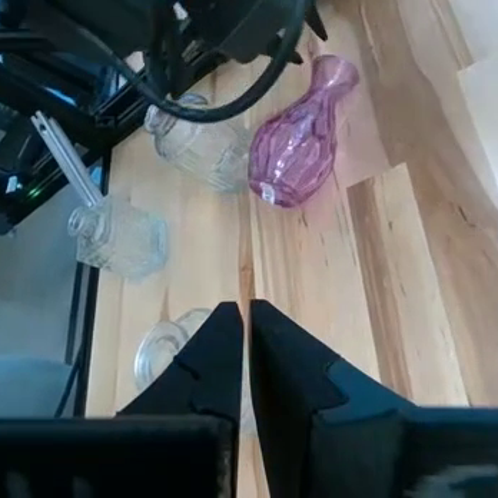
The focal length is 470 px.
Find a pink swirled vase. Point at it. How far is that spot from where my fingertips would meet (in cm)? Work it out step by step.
Where the fingertips would meet: at (243, 319), depth ≈ 10.9 cm
Pink swirled vase: at (294, 148), depth ≈ 33.4 cm
Forward = object depth − fingertip depth = 33.4 − 10.9 = 22.5 cm
Right of the fingertips ≈ 5.8 cm
Down from the fingertips ≈ -8.5 cm
Total distance = √(forward² + right² + down²) = √(22.5² + 5.8² + (-8.5)²) = 24.7 cm
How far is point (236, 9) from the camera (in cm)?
24.2
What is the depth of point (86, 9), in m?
0.213
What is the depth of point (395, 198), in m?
0.301
